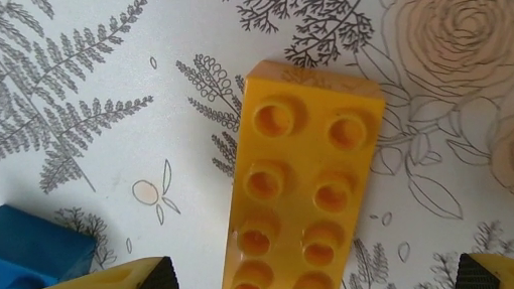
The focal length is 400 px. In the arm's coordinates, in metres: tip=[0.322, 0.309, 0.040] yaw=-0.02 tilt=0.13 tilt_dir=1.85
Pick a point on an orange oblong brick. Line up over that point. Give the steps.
Orange oblong brick: pixel (305, 195)
Going straight down, the gripper lands at: (317, 259)
Error right in the picture: about -0.003 m
Error up in the picture: about 0.017 m
Picture right, in the arm's axes = (cos(yaw), sin(yaw)) = (cos(-0.02), sin(-0.02)) = (1.000, -0.020)
Picture up, in the arm's axes = (-sin(yaw), cos(yaw)) = (0.020, 1.000)
Move = error right * picture right + error up * picture up = -0.003 * (1.000, -0.020) + 0.017 * (0.020, 1.000) = (-0.003, 0.017) m
New position = tip + move = (0.322, 0.309) + (-0.003, 0.017) = (0.319, 0.326) m
Length of the move = sqrt((-0.003)^2 + 0.017^2) = 0.017 m
Lined up already (within 0.02 m)? 0.017 < 0.02, so yes
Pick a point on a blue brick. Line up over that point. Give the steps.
Blue brick: pixel (32, 252)
Going straight down, the gripper lands at: (317, 259)
Error right in the picture: about -0.084 m
Error up in the picture: about -0.007 m
Picture right, in the arm's axes = (cos(yaw), sin(yaw)) = (cos(-0.02), sin(-0.02)) = (1.000, -0.020)
Picture up, in the arm's axes = (-sin(yaw), cos(yaw)) = (0.020, 1.000)
Move = error right * picture right + error up * picture up = -0.084 * (1.000, -0.020) + (-0.007) * (0.020, 1.000) = (-0.084, -0.005) m
New position = tip + move = (0.322, 0.309) + (-0.084, -0.005) = (0.238, 0.304) m
Length of the move = sqrt((-0.084)^2 + (-0.005)^2) = 0.084 m
Lined up already (within 0.02 m)? 0.084 >= 0.02, so no
